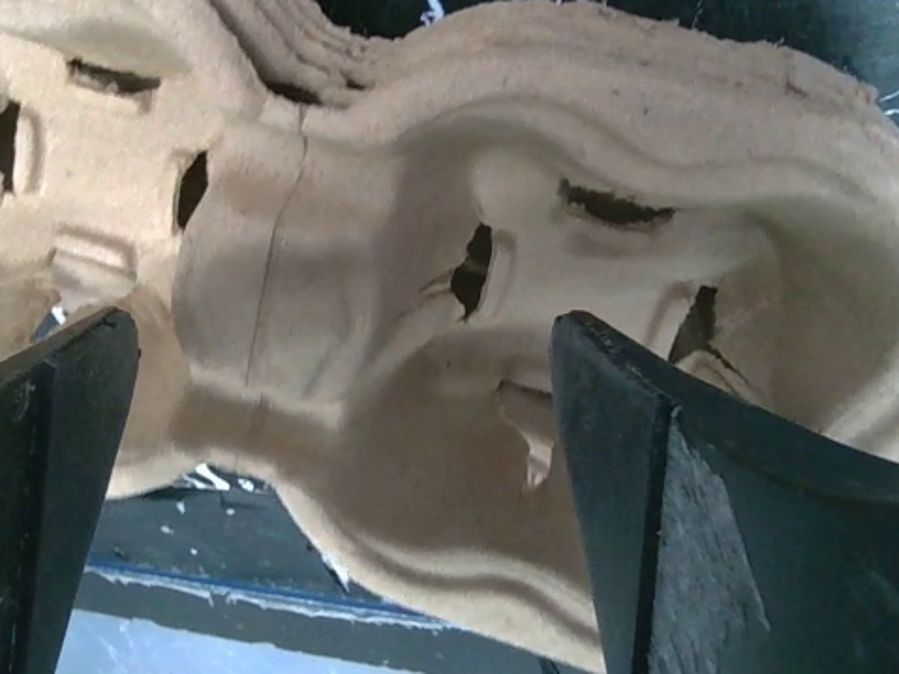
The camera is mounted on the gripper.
Prompt: What is the Euclidean distance from the gripper fingertips to the brown pulp tray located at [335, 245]?
Response: The brown pulp tray sits 0.8 inches from the gripper's fingertips.

